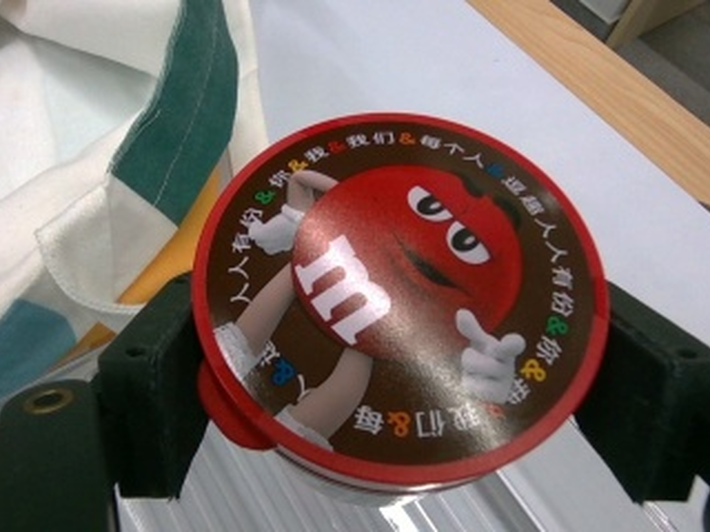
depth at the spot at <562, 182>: 29.0 centimetres
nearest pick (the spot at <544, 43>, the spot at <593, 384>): the spot at <593, 384>
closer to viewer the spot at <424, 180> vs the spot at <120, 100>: the spot at <424, 180>
